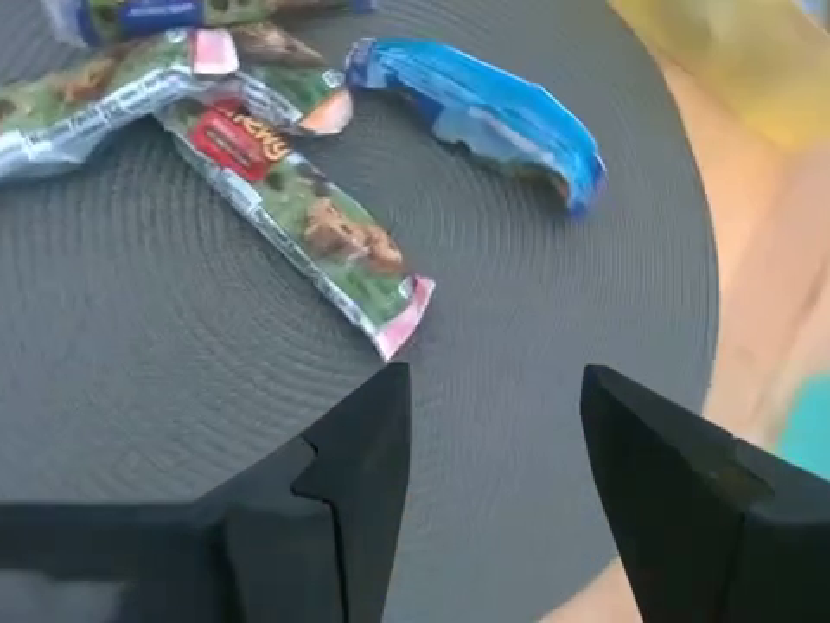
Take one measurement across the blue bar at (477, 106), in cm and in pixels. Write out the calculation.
True size ≈ 12.6 cm
Endpoints: (360, 41), (604, 176)
Size in pixels = √((604 - 360)² + (176 - 41)²) = 279 px
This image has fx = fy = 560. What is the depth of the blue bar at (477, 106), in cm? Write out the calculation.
Depth = focal length · true size / size in pixels = 560 · 12.6 / 279 = 25.3 cm
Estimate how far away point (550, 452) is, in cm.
24.8
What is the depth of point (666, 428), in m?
0.081
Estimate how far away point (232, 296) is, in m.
0.224
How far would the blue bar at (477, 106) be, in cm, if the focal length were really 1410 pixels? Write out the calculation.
Depth = focal length · true size / size in pixels = 1410 · 12.6 / 279 = 63.7 cm
